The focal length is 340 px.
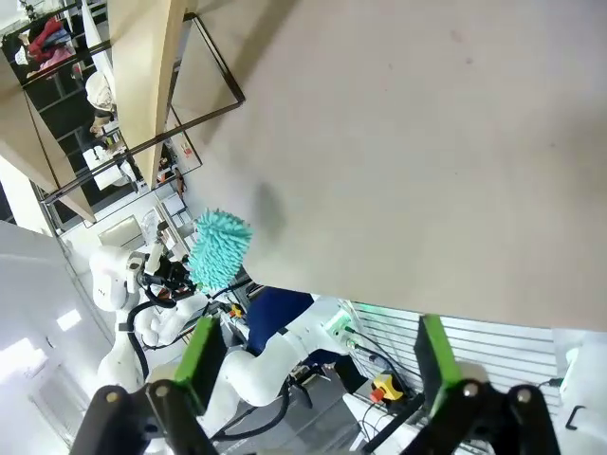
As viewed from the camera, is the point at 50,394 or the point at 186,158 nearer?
the point at 186,158

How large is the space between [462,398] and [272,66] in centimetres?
44.8

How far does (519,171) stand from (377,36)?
0.575 ft

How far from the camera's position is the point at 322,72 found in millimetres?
363

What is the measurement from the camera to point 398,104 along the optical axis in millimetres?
307

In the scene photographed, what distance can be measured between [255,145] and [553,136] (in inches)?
19.17

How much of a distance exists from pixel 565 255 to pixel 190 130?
2.802 feet

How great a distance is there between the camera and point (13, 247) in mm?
3083

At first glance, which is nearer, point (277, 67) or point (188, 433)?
point (188, 433)

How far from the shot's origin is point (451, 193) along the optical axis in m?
0.31

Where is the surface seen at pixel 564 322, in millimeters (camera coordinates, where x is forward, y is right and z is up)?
(260, 256, -87)

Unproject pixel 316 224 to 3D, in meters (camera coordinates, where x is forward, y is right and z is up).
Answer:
(0.567, 0.020, 0.017)

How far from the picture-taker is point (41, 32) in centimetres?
247.0

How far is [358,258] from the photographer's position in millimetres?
516

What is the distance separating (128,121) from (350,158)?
1.650ft

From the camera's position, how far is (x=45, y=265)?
3.63 metres

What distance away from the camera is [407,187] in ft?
1.17

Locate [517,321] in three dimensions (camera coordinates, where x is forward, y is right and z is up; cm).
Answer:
(31.5, 23.2, -9.5)

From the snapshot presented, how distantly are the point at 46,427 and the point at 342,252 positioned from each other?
3438 mm

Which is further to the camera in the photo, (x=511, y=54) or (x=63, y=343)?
(x=63, y=343)

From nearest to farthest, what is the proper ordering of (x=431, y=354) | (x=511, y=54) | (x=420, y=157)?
(x=431, y=354), (x=511, y=54), (x=420, y=157)

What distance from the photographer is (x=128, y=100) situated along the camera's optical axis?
1.689ft

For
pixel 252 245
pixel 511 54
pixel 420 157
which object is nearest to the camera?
pixel 511 54
